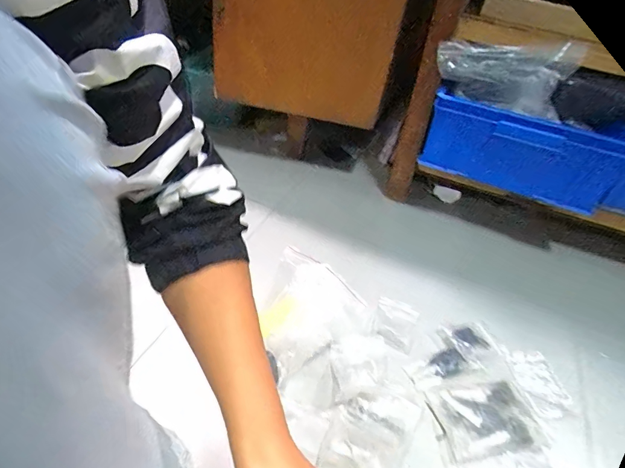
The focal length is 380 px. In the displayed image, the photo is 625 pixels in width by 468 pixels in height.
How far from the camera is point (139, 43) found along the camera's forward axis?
0.18 meters

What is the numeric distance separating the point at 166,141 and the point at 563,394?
628 millimetres

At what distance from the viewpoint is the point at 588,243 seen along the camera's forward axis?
0.81m

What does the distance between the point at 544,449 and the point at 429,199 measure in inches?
21.90

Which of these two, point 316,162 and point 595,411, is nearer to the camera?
point 595,411

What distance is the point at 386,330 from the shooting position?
584mm

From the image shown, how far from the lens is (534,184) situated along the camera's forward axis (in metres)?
0.72

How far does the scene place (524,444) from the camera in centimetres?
47.8

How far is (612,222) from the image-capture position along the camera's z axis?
748mm

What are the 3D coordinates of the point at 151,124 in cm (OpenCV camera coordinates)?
(-8.6, -5.8, 20.0)

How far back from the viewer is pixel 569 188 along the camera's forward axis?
705 millimetres

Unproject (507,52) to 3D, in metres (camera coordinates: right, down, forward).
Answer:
(0.325, -0.303, 0.627)

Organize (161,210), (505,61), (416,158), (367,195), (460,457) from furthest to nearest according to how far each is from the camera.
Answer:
(367,195) → (416,158) → (505,61) → (460,457) → (161,210)

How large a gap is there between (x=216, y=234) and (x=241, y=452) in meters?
0.13

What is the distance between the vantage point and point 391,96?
78.1 centimetres

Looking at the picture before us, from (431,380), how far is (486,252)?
0.41 meters

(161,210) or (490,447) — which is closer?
(161,210)

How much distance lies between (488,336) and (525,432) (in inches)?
5.89

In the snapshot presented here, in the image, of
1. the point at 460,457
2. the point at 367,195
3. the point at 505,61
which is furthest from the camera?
the point at 367,195

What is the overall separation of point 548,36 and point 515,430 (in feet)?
2.09

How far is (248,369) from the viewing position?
0.24 meters

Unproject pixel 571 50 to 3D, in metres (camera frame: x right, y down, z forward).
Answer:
(0.386, -0.273, 0.562)

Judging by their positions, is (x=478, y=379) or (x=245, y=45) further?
(x=245, y=45)
